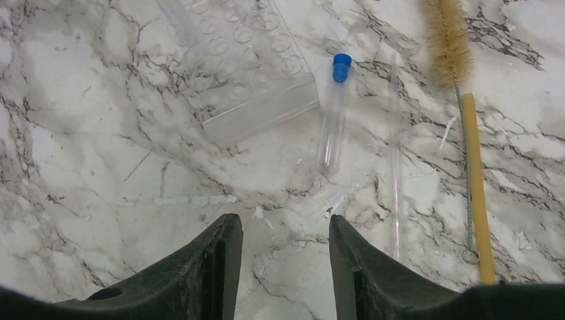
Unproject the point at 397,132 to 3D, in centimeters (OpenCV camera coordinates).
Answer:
(7.6, -1.8, 24.4)

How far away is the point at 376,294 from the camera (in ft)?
0.22

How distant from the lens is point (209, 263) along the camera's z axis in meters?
0.10

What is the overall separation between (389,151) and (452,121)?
0.05 m

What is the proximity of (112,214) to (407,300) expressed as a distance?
0.796 feet

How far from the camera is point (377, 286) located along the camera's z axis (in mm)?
74

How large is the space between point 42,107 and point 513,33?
1.171ft

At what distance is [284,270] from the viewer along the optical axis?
0.23 metres

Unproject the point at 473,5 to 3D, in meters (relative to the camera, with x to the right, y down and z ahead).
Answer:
(0.137, -0.111, 0.264)

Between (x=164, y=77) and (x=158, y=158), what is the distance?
0.07 metres

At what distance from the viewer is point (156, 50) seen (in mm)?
300

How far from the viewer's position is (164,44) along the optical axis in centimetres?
30.1

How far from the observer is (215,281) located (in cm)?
10.1

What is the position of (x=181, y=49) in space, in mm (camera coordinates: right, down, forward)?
(-78, -86, 296)

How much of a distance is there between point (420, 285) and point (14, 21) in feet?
1.32

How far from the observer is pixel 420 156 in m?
0.24

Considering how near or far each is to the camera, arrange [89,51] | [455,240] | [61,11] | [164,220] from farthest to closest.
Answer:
[61,11] → [89,51] → [164,220] → [455,240]

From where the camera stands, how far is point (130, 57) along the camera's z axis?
30.3 centimetres

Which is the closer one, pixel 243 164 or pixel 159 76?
pixel 243 164

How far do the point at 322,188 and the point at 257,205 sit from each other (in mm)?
44

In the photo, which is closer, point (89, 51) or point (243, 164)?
point (243, 164)

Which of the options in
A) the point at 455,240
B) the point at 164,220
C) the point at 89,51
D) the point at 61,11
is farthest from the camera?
the point at 61,11
